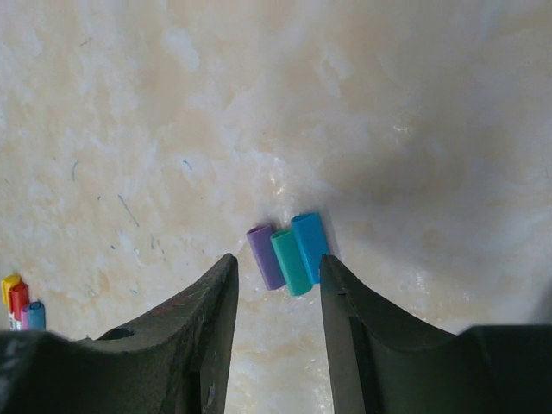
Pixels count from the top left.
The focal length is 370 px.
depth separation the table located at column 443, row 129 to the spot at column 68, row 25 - 3.5 inches.
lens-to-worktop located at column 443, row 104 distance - 5.0 inches.
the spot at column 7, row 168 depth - 12.2 inches.
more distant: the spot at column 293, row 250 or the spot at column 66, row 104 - The spot at column 66, row 104.
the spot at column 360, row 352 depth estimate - 2.8 inches.
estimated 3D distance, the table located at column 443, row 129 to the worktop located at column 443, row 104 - 0.3 inches.
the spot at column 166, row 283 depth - 9.5 inches.
